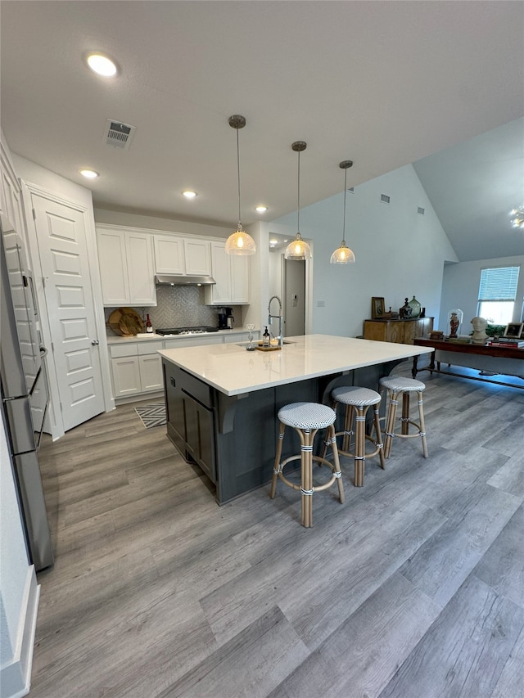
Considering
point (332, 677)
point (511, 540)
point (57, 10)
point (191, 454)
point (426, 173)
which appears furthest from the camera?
point (426, 173)

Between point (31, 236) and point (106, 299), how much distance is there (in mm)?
1124

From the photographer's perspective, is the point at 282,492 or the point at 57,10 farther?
the point at 282,492

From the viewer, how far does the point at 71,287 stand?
2.96 metres

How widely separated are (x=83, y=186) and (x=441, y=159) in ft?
22.6

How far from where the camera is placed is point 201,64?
5.00 ft

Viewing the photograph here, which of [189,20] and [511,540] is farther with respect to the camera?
[511,540]

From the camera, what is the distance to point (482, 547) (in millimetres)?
1521

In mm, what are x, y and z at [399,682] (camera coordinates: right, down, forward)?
(488, 1186, 982)

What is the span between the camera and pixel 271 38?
1.37 metres

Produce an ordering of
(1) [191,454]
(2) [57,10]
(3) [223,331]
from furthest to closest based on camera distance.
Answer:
(3) [223,331] > (1) [191,454] > (2) [57,10]

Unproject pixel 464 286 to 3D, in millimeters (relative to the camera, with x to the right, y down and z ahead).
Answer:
(6049, -1858, 8242)

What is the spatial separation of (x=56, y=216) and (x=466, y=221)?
8.63 m

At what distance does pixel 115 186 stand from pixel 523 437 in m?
4.98

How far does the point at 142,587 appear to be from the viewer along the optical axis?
1333 mm

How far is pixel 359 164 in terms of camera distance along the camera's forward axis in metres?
2.67

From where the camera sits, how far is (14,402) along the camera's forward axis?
4.05ft

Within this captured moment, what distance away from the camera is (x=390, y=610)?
121 cm

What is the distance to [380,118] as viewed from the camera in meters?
1.99

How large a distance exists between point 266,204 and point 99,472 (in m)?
3.54

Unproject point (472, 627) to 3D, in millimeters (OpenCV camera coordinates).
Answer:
(877, 1158, 1148)

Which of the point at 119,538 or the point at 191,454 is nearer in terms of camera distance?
the point at 119,538

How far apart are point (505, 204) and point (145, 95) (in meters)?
7.70
